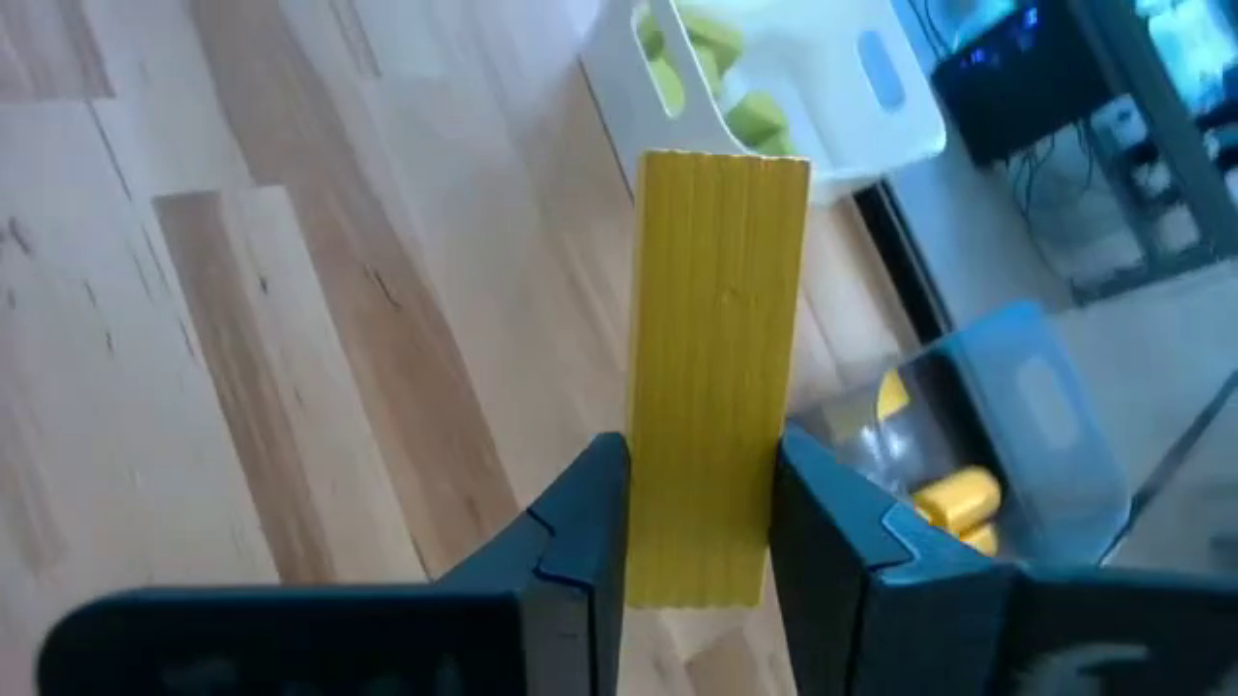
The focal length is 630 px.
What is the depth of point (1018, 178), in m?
2.678
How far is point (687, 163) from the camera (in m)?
0.088
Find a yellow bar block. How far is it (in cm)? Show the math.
Pixel: (722, 331)
Edge pixels: (700, 607), (724, 155)
Apparent size = √((724 - 700)² + (607 - 155)²) = 453 px
Actual size ≈ 7.1 cm
Distance from the camera = focal length · actual size / apparent size = 630 · 7.1 / 453 = 9.9 cm
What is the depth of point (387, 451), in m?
0.240
